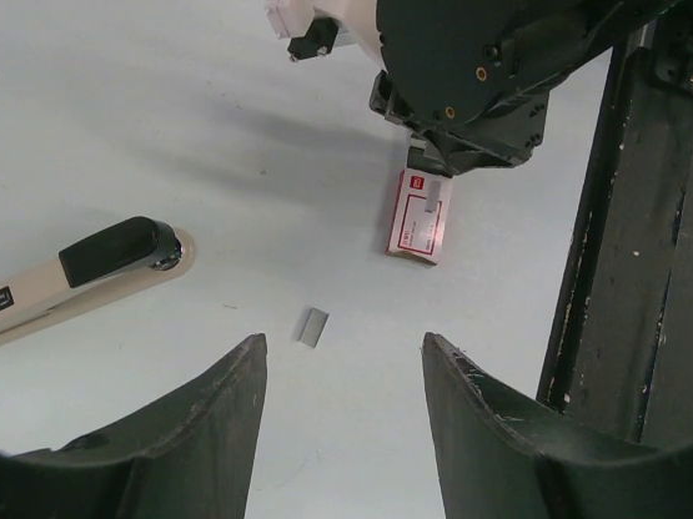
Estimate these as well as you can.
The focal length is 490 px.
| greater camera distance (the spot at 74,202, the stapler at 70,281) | The spot at 74,202. |
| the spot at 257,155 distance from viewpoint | 36.2 cm. |
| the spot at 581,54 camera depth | 15.8 cm. |
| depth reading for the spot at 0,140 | 34.8 cm. |
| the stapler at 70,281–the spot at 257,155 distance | 15.4 cm. |
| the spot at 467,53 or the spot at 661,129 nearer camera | The spot at 467,53. |
